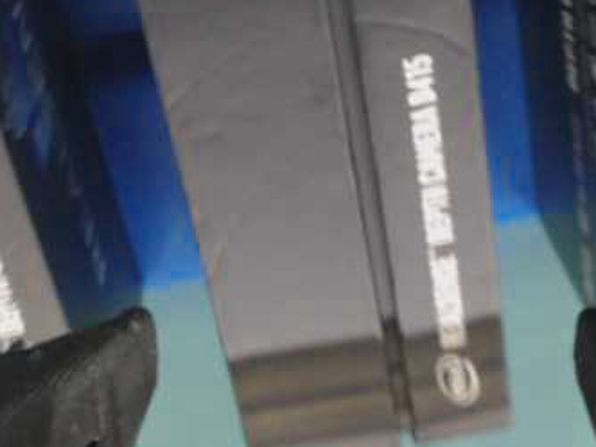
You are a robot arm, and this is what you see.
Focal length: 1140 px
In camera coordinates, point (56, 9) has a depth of 11 inches.
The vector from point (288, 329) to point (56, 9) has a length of 4 inches.
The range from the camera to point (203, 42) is 8 inches.
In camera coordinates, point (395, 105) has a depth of 8 inches.
